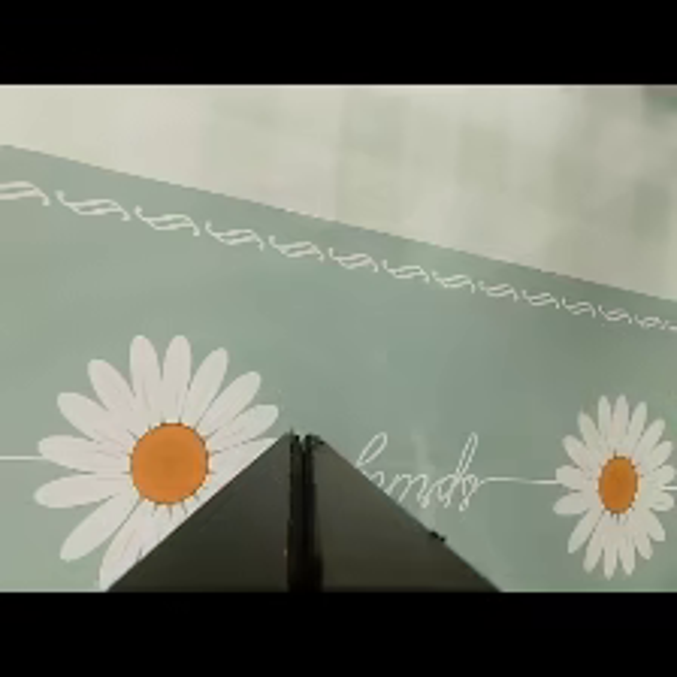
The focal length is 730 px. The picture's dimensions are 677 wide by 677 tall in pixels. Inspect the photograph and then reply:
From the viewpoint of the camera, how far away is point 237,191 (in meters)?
0.36

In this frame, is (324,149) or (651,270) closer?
(324,149)

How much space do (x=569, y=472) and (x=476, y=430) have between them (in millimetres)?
84

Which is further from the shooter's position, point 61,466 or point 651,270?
point 651,270

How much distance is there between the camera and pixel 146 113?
334 mm

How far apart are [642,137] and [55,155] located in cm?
38.9

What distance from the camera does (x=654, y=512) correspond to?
1.656ft

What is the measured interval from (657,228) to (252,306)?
31.3 centimetres

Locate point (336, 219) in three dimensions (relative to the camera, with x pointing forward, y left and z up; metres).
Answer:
(0.384, -0.011, 0.069)

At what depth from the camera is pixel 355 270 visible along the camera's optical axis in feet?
1.28

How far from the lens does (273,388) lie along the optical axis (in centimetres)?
36.5

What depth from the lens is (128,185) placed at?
330 mm

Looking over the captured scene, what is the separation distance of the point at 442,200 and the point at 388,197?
1.48 inches

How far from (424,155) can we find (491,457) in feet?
0.59

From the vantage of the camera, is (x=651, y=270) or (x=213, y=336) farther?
(x=651, y=270)

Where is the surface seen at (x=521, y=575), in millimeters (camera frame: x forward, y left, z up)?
(443, -126, -138)

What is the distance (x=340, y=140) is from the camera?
1.261ft

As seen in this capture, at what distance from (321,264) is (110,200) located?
4.39 inches

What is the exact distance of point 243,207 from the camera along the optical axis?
35.8 centimetres

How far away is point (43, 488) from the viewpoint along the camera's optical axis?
0.31 m

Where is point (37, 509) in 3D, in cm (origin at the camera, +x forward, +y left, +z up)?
(30.7, 11.7, -6.7)
